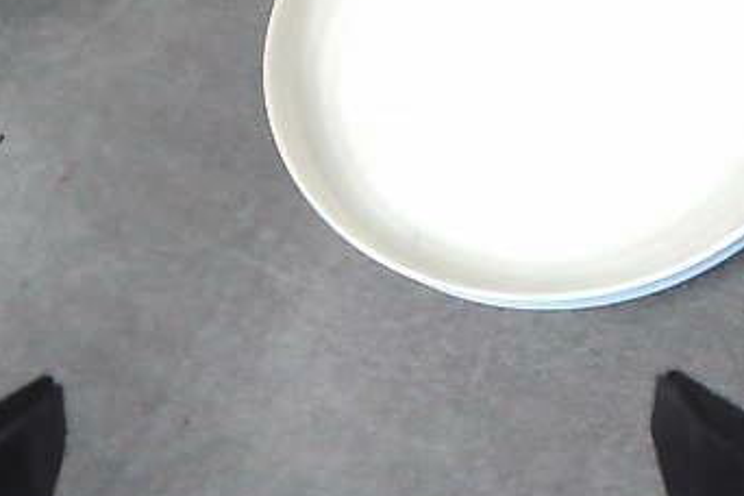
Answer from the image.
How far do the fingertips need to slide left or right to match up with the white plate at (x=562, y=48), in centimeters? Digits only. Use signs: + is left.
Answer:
-7.8
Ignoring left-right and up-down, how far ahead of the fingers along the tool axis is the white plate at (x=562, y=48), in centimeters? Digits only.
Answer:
26.4
